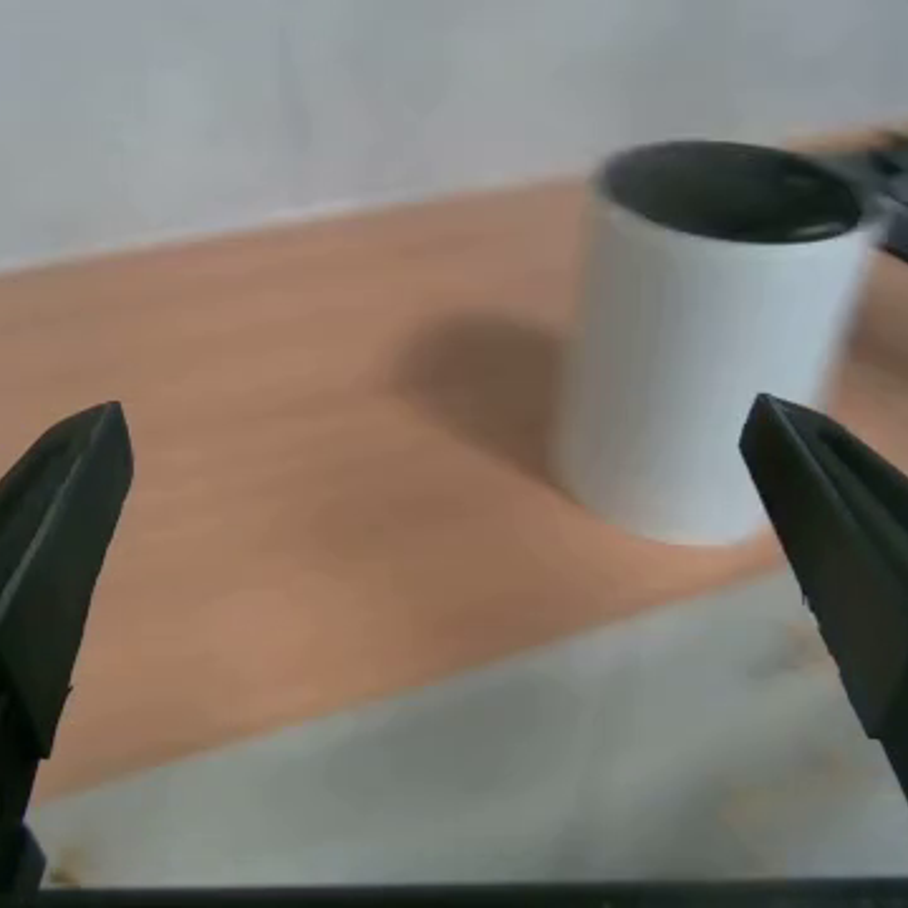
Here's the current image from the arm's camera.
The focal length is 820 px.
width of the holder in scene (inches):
5.4
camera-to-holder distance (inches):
16.4
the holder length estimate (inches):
9.2
